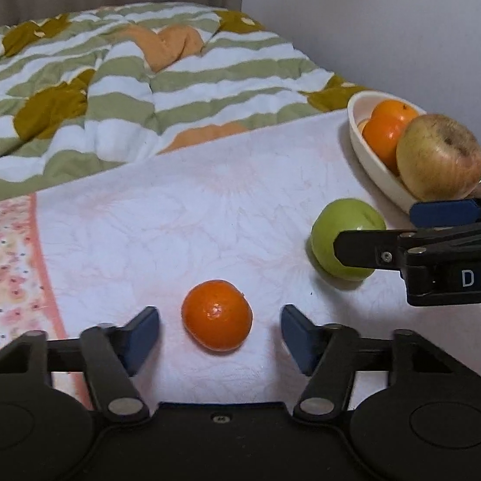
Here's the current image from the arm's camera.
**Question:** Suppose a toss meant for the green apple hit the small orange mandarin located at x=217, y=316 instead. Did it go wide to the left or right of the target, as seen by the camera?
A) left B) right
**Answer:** A)

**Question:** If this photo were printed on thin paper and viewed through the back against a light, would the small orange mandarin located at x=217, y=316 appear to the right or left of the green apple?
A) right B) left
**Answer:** A)

